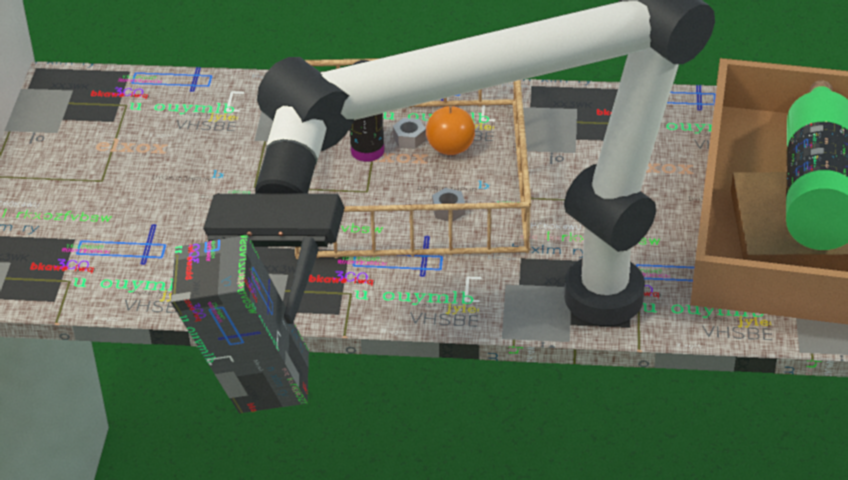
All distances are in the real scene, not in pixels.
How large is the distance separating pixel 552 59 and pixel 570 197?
21.7cm

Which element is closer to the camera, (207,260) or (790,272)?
(207,260)

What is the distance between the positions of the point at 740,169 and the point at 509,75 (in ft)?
1.796

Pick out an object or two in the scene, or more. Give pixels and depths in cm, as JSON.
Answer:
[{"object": "box", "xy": [240, 324], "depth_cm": 172.5}]

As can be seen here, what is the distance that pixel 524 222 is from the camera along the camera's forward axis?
230.7 centimetres

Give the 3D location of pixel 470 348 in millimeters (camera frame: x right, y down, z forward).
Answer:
(55, 129, 2171)

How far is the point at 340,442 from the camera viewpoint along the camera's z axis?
10.162 feet

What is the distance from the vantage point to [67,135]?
246.4 cm

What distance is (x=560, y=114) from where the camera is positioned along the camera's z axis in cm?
247.9

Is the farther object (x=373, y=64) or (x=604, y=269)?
(x=604, y=269)

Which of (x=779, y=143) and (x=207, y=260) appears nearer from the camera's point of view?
(x=207, y=260)

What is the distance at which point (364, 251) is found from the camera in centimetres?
227.2

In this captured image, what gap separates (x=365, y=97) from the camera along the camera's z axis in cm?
192.4

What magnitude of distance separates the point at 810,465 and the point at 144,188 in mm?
1286

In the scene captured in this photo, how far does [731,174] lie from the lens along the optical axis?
2376mm

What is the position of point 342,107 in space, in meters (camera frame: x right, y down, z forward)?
(-0.086, -0.140, 1.924)

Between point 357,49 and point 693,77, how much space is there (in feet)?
2.353

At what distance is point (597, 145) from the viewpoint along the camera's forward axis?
2.429m
